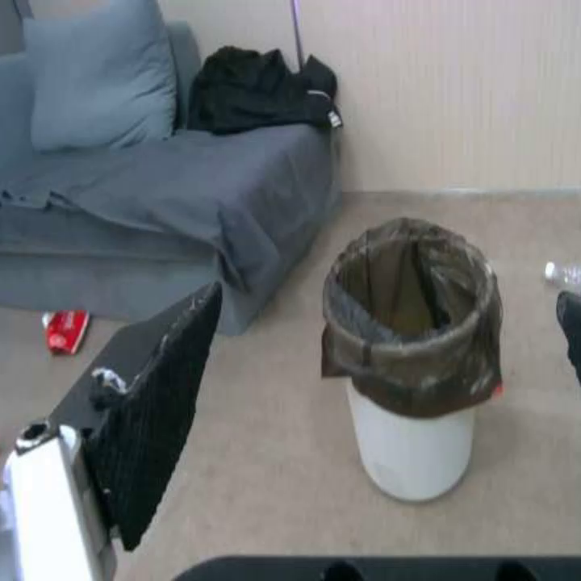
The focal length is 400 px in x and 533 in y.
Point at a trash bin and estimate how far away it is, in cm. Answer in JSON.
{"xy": [413, 313], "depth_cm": 71.8}
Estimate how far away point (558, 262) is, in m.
1.029
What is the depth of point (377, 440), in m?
0.593
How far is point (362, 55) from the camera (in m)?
1.398
